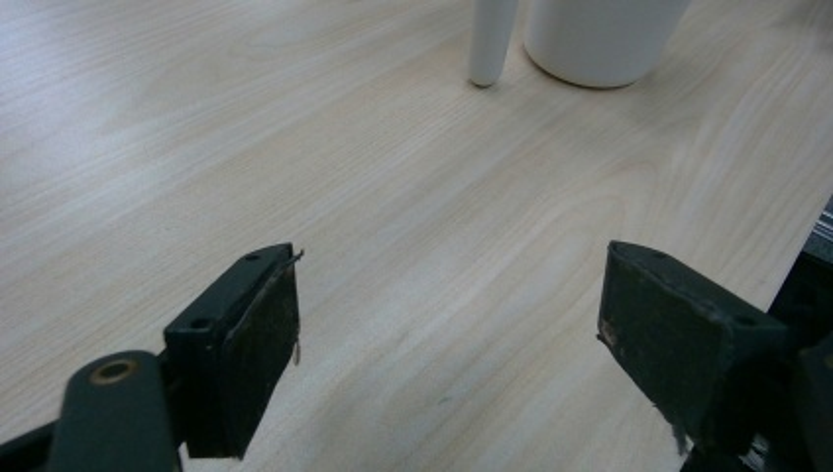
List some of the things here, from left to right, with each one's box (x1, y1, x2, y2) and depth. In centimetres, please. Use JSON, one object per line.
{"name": "white cylindrical stick", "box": [470, 0, 517, 87], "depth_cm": 19.4}
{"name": "white cup", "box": [470, 0, 690, 88], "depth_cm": 19.8}

